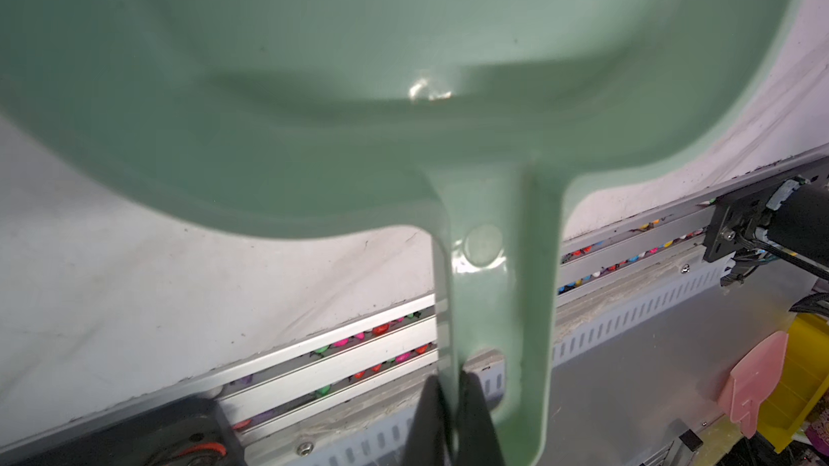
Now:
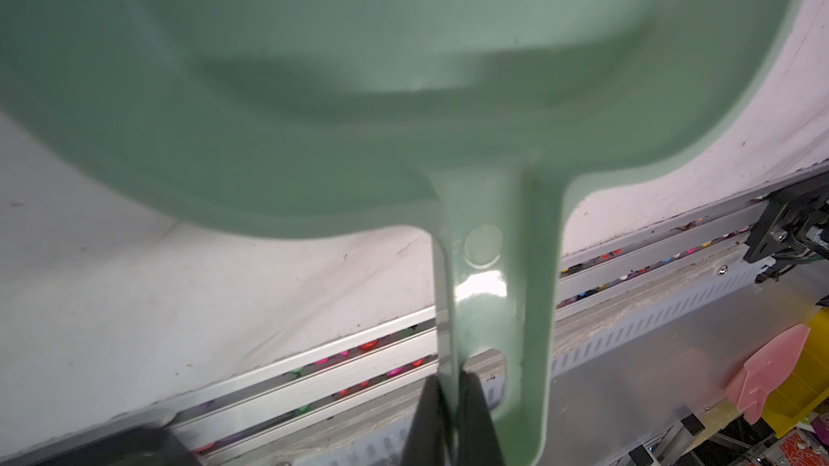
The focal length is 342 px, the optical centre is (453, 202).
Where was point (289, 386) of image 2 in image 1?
[313, 365]
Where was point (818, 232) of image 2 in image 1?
[764, 233]
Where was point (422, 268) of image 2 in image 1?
[425, 256]
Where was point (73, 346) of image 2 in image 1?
[164, 311]
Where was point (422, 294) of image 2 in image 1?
[425, 280]
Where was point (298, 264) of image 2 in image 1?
[331, 248]
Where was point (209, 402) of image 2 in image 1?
[250, 376]
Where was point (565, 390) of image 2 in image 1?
[560, 390]
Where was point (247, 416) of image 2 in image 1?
[277, 394]
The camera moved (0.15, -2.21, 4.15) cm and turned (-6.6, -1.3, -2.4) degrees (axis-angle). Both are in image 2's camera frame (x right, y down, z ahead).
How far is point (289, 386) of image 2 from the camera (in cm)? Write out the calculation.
In image 1: (313, 365)
Lens distortion: small, but non-square pixels can throw off triangulation
Estimated depth ≈ 16.4 cm
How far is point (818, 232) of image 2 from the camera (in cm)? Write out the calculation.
In image 1: (764, 233)
Lens distortion: small
Without the rotation = (764, 233) rotated by (6.6, 1.3, 2.4) degrees = (776, 207)
Shift in x = 776 - 818 = -42 px
Pixels from centre = 776 - 453 = 323 px
Depth = (focal length · move right - pixels from centre · move ahead) / shift = (342 · 0.15 - 323 · 4.15) / (-42) = (51.3 - 1340.45) / (-42) = -1289.15 / (-42) = 30.7 cm
